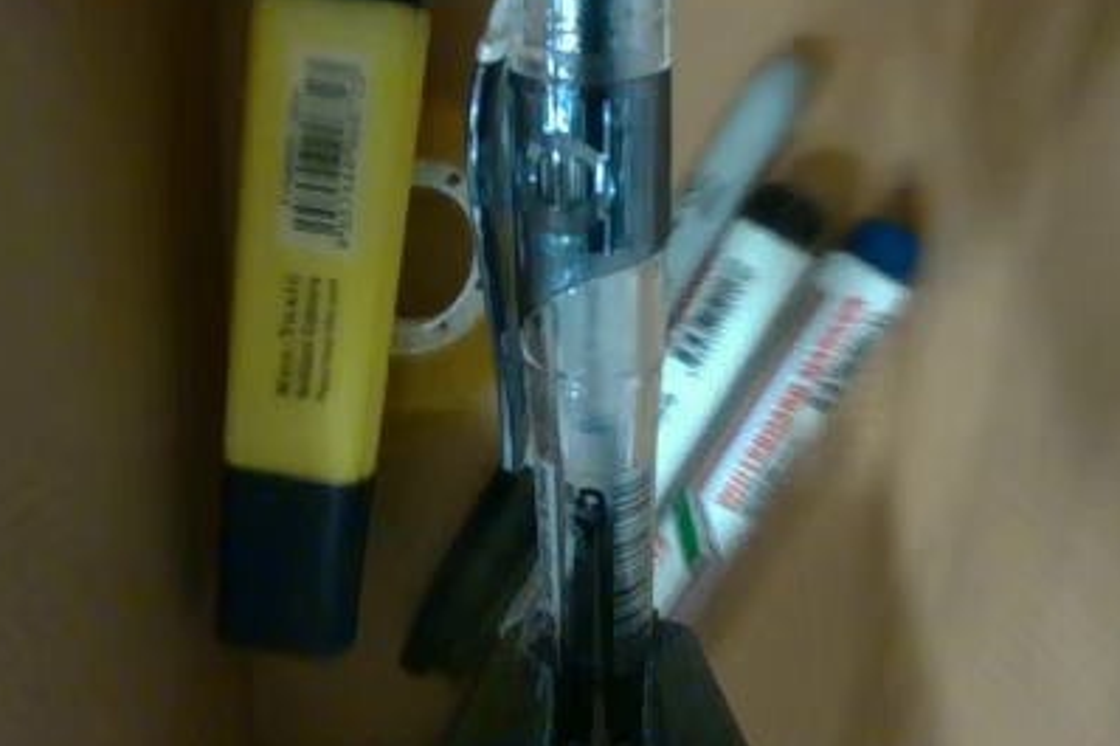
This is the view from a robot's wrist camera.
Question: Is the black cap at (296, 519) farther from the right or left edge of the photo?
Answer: Right

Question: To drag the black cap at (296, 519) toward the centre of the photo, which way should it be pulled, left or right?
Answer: Right

